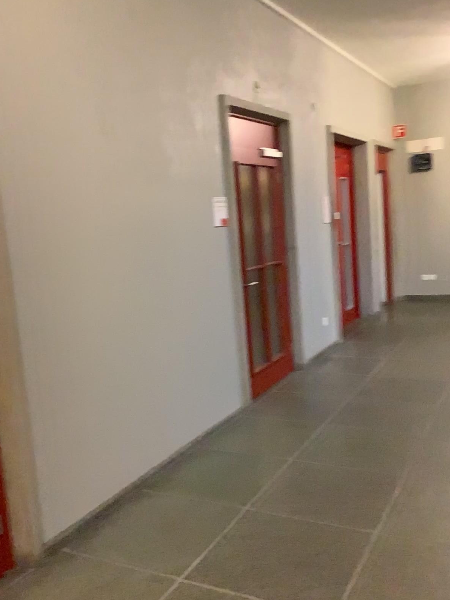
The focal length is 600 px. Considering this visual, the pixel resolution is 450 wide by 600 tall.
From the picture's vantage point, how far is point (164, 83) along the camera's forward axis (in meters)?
3.95

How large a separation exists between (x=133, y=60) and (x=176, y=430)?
7.76 ft

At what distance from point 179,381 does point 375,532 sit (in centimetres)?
169

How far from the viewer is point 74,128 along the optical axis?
3154 mm

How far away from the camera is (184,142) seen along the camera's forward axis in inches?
165

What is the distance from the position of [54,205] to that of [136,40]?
4.28 feet

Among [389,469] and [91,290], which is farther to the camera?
[389,469]

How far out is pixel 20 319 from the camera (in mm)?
2796

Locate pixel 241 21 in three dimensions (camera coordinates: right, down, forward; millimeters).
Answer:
(137, -2307, 4978)

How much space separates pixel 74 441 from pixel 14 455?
0.43 metres

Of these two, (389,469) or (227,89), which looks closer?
(389,469)

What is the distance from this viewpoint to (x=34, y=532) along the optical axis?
111 inches

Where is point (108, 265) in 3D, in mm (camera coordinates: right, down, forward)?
(-664, -197, 3420)

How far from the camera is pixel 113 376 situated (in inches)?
136

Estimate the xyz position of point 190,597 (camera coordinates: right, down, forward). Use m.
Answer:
(-0.14, 1.21, 2.46)

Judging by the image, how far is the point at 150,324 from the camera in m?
3.81

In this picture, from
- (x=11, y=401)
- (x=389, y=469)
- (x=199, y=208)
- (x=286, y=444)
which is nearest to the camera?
(x=11, y=401)

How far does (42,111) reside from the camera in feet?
9.67

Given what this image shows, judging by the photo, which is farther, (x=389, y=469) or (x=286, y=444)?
(x=286, y=444)

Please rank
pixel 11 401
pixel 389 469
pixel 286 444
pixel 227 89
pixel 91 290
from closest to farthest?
1. pixel 11 401
2. pixel 91 290
3. pixel 389 469
4. pixel 286 444
5. pixel 227 89

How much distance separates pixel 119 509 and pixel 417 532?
1.53 m

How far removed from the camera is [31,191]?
2.89 meters

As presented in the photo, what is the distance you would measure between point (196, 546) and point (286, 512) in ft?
1.76
